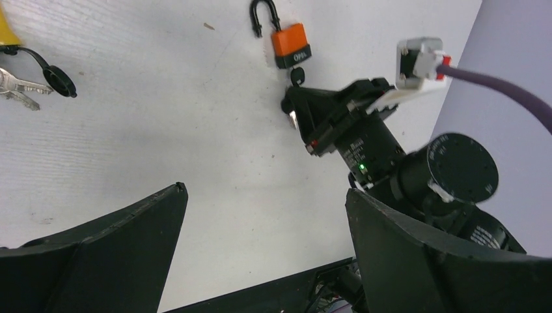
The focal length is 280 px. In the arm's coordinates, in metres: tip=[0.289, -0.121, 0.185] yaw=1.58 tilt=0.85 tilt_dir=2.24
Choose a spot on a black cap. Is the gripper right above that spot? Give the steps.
Black cap: at (57, 79)
Going straight down, the gripper lands at: (147, 123)
Error right in the image ≈ -0.063 m
Error up in the image ≈ 0.049 m
Image right, in the arm's axes = (cos(yaw), sin(yaw)) = (cos(1.58), sin(1.58)) = (-0.009, 1.000)
Image up, in the arm's axes = (-sin(yaw), cos(yaw)) = (-1.000, -0.009)
Move = error right × image right + error up × image up = -0.063 × (-0.009, 1.000) + 0.049 × (-1.000, -0.009) = (-0.048, -0.063) m
Target = tip + move = (0.289, -0.121) + (-0.048, -0.063) = (0.241, -0.184) m
Length of the move = √((-0.048)² + (-0.063)²) = 0.079 m
Lined up (within 0.02 m)? 0.079 ≥ 0.02, so no
